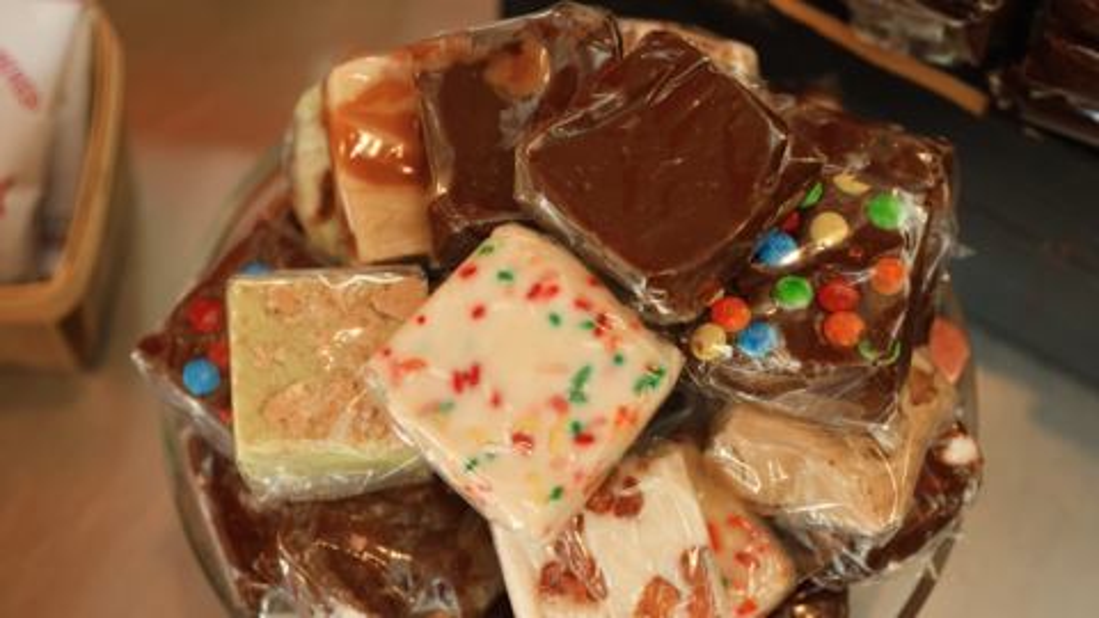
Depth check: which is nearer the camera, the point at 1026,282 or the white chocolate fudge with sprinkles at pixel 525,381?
the white chocolate fudge with sprinkles at pixel 525,381
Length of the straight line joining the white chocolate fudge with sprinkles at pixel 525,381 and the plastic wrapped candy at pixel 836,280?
6.1 centimetres
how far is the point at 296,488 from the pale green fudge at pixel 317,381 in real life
2.4 centimetres
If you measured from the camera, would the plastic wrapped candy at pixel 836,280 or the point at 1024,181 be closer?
the plastic wrapped candy at pixel 836,280
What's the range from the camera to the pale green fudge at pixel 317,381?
23.7 centimetres
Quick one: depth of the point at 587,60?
24.0 centimetres
